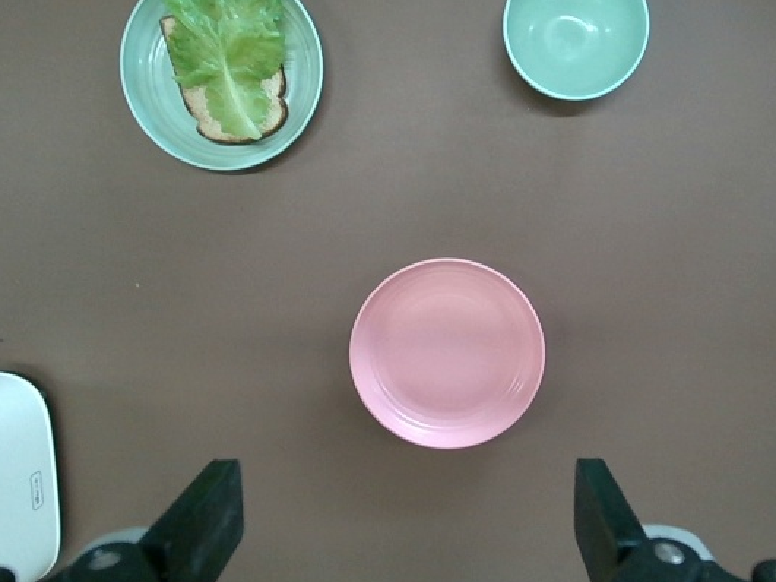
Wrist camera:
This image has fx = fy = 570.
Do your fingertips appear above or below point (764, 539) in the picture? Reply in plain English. In the picture, the fingertips are above point (764, 539).
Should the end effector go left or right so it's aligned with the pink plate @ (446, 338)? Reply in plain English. To bring the tool in line with the pink plate @ (446, 338), nudge it right.
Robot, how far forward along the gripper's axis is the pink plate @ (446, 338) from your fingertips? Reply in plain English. To be level with the pink plate @ (446, 338), the gripper must still advance 428mm.
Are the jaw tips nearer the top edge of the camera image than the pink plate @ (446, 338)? No.
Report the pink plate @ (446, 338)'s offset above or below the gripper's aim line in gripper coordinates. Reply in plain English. The TCP, moving up or down in the gripper frame to center on the pink plate @ (446, 338), needs to go 60mm down.
